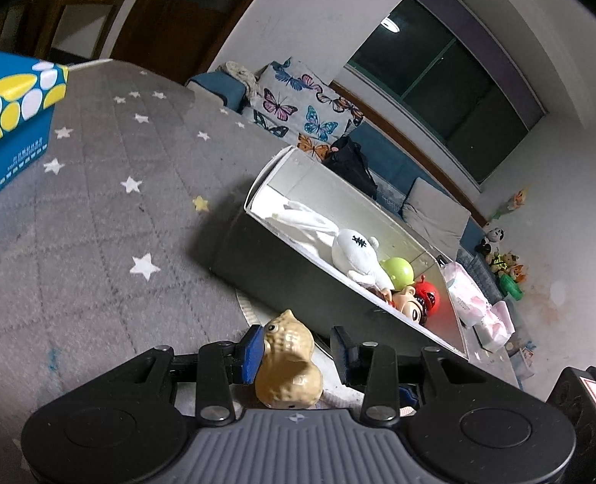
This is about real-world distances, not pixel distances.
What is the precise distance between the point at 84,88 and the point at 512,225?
299.9 centimetres

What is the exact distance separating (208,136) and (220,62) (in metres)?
1.71

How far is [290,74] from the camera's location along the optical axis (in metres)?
1.47

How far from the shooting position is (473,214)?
2.54 metres

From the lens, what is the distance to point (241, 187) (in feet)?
1.15

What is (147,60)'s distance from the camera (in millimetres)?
1686

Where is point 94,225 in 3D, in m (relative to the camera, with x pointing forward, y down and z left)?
(0.186, -0.017, 0.163)

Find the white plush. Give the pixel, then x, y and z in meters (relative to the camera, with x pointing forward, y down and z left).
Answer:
(356, 253), at (0.310, 0.012, -0.064)

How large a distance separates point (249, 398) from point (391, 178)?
6.606 feet

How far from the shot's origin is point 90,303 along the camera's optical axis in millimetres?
147

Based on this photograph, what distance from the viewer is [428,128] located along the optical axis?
95.40 inches

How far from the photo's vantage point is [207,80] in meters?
1.07

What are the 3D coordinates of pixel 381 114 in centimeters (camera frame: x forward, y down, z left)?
(220.6, -111.1, -71.4)

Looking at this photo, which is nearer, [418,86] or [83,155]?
[83,155]

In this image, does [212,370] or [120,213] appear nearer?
[212,370]

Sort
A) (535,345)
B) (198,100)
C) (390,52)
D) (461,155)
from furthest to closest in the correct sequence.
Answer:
(461,155) → (390,52) → (535,345) → (198,100)

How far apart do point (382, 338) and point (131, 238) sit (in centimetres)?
23.1

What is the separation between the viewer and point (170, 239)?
0.743 feet
